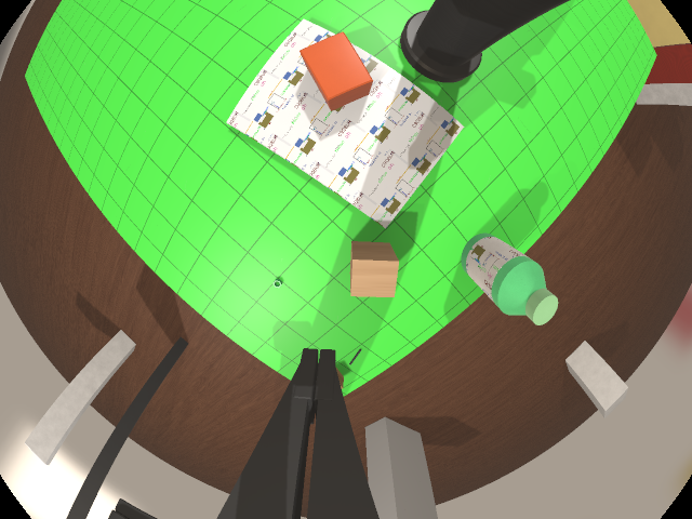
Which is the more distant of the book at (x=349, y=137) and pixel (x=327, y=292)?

Pixel (x=327, y=292).

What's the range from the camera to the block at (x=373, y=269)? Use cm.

About 23.4cm.

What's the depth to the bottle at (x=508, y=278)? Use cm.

About 19.5cm.

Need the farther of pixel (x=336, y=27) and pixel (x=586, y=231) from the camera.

Pixel (x=586, y=231).

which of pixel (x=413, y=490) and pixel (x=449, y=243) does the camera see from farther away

Pixel (x=413, y=490).

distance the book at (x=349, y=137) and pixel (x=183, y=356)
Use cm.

About 162.2cm.

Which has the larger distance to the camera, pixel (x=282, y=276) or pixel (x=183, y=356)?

Pixel (x=183, y=356).

